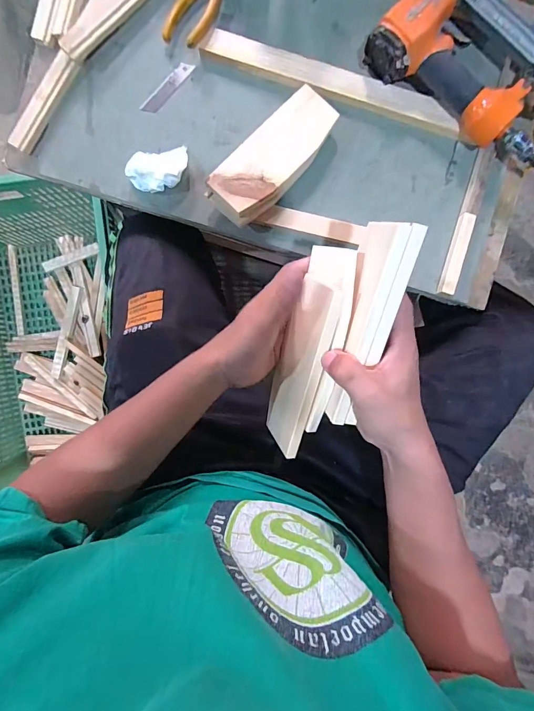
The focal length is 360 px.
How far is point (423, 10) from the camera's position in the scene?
16.26 inches

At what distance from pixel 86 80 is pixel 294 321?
0.418 meters

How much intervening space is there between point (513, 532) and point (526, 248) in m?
0.783

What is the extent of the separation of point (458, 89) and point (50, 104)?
0.514 meters

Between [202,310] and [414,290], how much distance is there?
0.963 feet

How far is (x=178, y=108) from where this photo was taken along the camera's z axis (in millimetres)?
467

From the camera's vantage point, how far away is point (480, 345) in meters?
0.470

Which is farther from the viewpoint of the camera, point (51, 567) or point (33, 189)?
point (33, 189)

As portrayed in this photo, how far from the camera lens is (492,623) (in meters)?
0.322

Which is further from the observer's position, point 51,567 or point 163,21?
point 163,21

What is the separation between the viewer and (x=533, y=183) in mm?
970

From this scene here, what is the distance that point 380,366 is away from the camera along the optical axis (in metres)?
0.313

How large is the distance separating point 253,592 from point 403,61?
57.7cm

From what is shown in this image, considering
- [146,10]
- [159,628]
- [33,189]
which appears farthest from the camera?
[33,189]

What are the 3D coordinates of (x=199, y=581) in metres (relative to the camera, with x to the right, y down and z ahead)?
(-0.043, 0.145, 0.229)

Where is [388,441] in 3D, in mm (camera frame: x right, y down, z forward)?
(107, 76, 313)

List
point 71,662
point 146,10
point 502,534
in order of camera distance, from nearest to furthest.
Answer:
1. point 71,662
2. point 146,10
3. point 502,534

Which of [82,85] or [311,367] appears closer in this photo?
[311,367]

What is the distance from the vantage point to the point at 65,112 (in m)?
0.458

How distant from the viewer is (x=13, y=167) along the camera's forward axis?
46.9 centimetres

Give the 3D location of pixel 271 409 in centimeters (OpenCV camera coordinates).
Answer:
(0.5, 6.3, 41.1)

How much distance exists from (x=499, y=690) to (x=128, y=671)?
30.3cm

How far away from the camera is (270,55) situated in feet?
1.507
